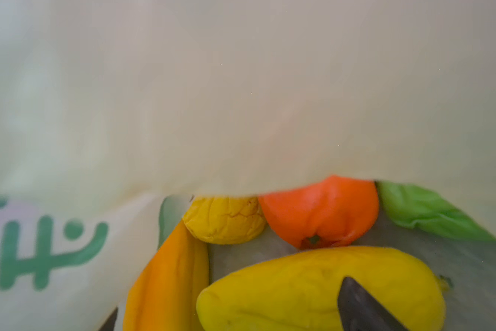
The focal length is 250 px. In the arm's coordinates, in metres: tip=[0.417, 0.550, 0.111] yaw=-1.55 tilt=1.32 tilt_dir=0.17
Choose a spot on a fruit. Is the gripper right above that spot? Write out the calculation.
Fruit: pixel (318, 210)
Going straight down, the gripper lands at: (268, 323)
Gap right in the image ≈ 0.039 m
Gap up in the image ≈ 0.039 m
Image right, in the arm's axes = (cos(yaw), sin(yaw)) = (cos(-1.55), sin(-1.55)) = (0.021, -1.000)
Image up, in the arm's axes = (-sin(yaw), cos(yaw)) = (1.000, 0.021)
Move = gap right * image right + gap up * image up = 0.039 * (0.021, -1.000) + 0.039 * (1.000, 0.021) = (0.040, -0.038) m
Target = tip + move = (0.417, 0.550) + (0.040, -0.038) = (0.457, 0.512) m
Length of the move = sqrt(0.040^2 + (-0.038)^2) = 0.055 m
Lined up (within 0.02 m)? 0.055 >= 0.02, so no
